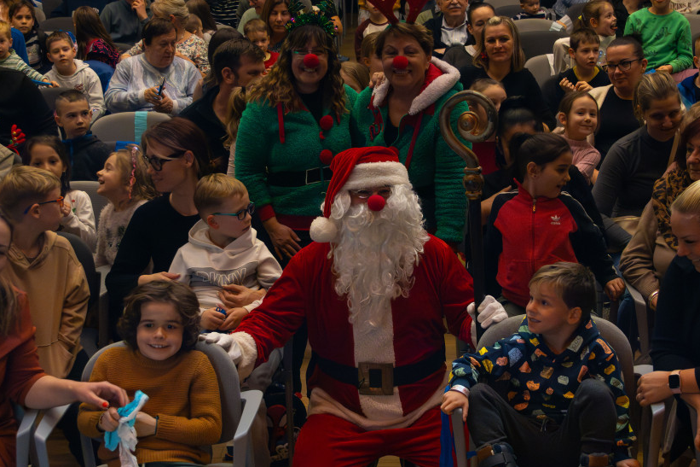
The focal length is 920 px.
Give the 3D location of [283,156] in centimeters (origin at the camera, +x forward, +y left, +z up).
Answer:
(332, 24, 28)

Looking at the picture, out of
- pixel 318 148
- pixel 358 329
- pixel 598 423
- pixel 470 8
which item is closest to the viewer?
pixel 598 423

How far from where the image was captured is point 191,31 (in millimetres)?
5951

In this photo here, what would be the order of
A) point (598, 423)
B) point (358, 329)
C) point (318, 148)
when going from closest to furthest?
point (598, 423) < point (358, 329) < point (318, 148)

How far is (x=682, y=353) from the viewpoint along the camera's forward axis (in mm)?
2476

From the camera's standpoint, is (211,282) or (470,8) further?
(470,8)

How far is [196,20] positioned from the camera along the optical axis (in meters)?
5.97

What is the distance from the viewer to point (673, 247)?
306 centimetres

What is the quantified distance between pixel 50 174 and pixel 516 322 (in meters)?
1.60

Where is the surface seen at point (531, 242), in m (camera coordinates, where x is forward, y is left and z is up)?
(3.04, -0.60, -0.03)

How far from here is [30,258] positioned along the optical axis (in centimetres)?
301

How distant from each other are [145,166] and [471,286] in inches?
55.3

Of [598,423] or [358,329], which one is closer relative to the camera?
[598,423]

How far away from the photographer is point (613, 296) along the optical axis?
3.04m

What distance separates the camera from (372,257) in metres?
2.73

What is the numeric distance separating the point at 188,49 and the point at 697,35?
11.7 feet

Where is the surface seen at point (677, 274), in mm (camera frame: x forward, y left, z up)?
(2459, -885, -111)

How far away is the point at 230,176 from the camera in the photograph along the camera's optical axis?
10.7 feet

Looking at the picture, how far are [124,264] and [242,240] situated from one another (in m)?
0.45

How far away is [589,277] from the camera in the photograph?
2.48 metres

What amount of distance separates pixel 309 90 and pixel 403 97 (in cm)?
35

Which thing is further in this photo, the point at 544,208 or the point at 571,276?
the point at 544,208

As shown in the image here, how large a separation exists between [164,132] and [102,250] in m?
0.66
